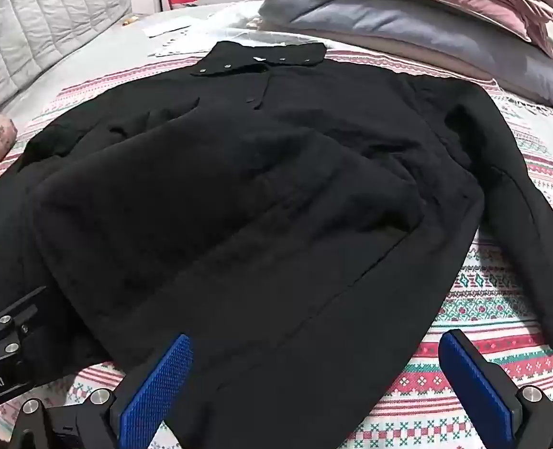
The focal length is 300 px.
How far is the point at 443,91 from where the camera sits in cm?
37.3

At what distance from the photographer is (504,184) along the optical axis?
0.741 ft

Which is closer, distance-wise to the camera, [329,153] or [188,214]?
[188,214]

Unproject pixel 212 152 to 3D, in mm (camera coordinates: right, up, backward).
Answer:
(-45, 49, -197)

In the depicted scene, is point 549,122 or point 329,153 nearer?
point 329,153

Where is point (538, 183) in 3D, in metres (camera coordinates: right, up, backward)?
(0.388, 0.073, -0.314)

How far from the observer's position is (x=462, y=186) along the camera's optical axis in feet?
0.860

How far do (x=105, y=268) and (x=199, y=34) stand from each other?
804 millimetres

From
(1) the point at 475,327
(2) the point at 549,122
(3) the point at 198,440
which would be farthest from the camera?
(2) the point at 549,122

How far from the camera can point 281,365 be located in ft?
0.536

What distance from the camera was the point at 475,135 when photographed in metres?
0.284

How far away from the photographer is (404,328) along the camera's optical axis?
175 mm

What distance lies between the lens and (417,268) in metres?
0.214

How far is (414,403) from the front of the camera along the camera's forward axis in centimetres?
16.3

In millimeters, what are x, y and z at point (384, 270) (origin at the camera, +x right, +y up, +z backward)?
(83, -35, -214)

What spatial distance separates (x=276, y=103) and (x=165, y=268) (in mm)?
281

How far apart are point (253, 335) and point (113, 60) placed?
2.918ft

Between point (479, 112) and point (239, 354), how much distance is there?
0.378 meters

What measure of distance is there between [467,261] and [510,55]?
0.643m

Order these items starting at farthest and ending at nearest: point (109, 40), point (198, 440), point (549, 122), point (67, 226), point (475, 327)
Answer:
point (109, 40) > point (549, 122) > point (475, 327) > point (67, 226) > point (198, 440)

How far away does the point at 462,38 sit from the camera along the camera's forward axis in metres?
0.495

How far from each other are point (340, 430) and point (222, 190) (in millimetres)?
171
